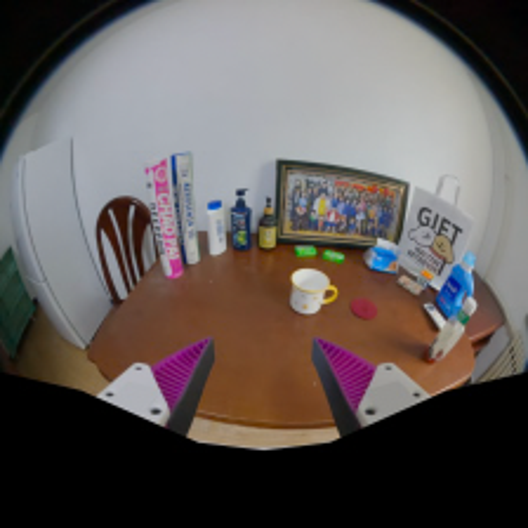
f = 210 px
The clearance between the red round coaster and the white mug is 80mm.
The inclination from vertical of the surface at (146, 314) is 90°.
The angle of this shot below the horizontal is 34°.
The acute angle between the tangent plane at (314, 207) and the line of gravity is 12°.
